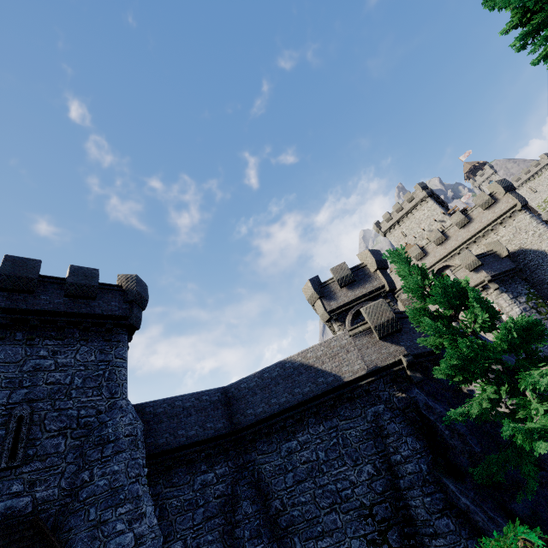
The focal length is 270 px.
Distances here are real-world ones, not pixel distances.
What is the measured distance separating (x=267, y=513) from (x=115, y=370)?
10331mm

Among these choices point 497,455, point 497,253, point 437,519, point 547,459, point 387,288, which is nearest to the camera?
point 497,455

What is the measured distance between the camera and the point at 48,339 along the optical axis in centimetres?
1262

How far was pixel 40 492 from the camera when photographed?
9570 millimetres

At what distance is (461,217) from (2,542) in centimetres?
4181

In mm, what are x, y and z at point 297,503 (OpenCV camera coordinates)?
(1151, 11200, 13398)

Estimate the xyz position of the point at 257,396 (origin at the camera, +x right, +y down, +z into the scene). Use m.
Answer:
(-0.98, 7.15, 16.06)

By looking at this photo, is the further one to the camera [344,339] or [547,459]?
[344,339]

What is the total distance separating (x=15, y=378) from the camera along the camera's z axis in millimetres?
11102

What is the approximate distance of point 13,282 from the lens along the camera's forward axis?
1246cm

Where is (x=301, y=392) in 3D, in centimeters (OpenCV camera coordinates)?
(155, 659, 1523)

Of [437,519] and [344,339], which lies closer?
[437,519]

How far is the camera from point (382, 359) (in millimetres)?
14555

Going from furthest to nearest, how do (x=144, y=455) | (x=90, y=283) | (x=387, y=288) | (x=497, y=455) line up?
(x=387, y=288) → (x=90, y=283) → (x=144, y=455) → (x=497, y=455)

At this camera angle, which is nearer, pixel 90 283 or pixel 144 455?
pixel 144 455

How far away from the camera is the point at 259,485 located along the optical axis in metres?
14.3

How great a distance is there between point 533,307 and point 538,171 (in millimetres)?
76177

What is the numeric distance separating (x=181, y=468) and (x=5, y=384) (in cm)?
877

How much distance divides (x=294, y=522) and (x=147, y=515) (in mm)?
6873

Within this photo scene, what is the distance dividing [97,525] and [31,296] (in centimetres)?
989

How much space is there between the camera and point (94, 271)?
15.1 m

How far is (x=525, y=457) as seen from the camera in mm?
8281

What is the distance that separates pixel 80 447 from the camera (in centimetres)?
1093
